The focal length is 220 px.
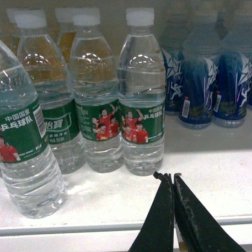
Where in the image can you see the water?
[17, 135]

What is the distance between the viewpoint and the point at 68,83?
0.940 ft

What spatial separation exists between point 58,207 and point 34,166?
7.4 cm

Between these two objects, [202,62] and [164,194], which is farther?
[202,62]

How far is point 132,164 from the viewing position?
0.322 m

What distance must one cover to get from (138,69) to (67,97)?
0.336 ft

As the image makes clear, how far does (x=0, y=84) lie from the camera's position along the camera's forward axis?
205 millimetres

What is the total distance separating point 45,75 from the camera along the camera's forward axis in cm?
27.4

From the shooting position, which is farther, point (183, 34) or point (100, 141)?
point (183, 34)

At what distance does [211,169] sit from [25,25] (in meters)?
0.307

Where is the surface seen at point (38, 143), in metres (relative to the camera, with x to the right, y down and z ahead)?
(-0.089, 0.018, 0.237)

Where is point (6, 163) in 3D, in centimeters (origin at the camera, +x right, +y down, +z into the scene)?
(-11.9, 3.8, 23.2)

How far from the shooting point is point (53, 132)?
30.4 centimetres

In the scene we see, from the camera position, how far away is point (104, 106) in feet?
0.937

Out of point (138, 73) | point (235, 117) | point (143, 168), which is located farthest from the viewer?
point (235, 117)

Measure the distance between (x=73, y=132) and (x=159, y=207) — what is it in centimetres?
25.8

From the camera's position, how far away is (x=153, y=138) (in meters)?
0.293

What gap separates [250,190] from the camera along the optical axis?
28.3 cm
